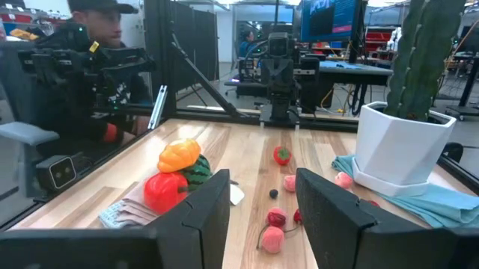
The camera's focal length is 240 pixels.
Relative to the TCP, is the red strawberry @ x=281, y=155 off to the right?
Answer: yes
how much do we shift the wrist sideways to center the fingers on the teal cloth @ x=446, y=208
In centimetres, please.
Answer: 30.3 cm to the right
How far vertically does the teal cloth @ x=446, y=208 sit from the gripper's forward line, in the gripper's own frame in centimetres?
Answer: 17.6 cm down
